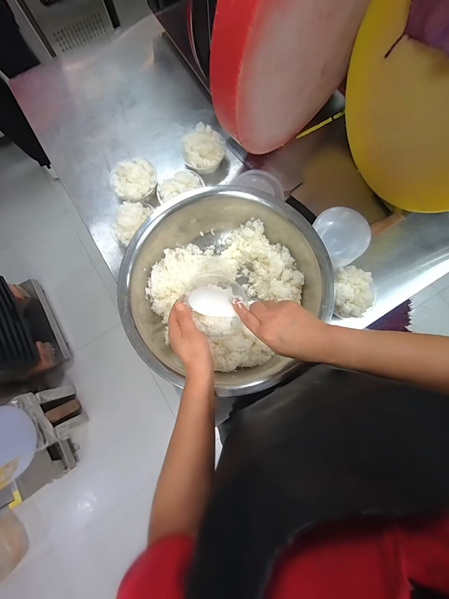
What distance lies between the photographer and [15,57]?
0.96 meters

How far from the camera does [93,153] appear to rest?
0.65 metres

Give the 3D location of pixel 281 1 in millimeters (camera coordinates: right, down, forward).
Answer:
(76, -398, 326)

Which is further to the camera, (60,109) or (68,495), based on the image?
(68,495)

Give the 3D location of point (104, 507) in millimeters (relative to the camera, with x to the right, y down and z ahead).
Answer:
(-589, 1021, 1199)

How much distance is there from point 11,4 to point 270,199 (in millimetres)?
1498

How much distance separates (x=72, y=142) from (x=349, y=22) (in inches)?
26.84

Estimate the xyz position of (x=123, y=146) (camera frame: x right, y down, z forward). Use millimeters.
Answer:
(-269, -406, 649)

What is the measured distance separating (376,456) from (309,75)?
0.65m

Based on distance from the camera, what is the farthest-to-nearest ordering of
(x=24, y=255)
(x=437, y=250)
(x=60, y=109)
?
1. (x=24, y=255)
2. (x=60, y=109)
3. (x=437, y=250)

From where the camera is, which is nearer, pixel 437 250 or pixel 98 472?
pixel 437 250

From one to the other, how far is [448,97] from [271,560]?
61.9 cm

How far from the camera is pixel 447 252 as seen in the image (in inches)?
23.27

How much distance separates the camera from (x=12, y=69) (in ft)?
3.18

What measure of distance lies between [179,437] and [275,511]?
176mm

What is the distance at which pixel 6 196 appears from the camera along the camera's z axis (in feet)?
5.70

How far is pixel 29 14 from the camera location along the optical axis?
104.6 centimetres

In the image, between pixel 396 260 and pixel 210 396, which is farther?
pixel 396 260

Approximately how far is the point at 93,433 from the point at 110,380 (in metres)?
0.26

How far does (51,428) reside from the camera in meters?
0.98

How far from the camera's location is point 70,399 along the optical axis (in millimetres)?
1198

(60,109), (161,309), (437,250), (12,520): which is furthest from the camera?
(12,520)

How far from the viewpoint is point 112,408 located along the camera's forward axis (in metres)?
1.33
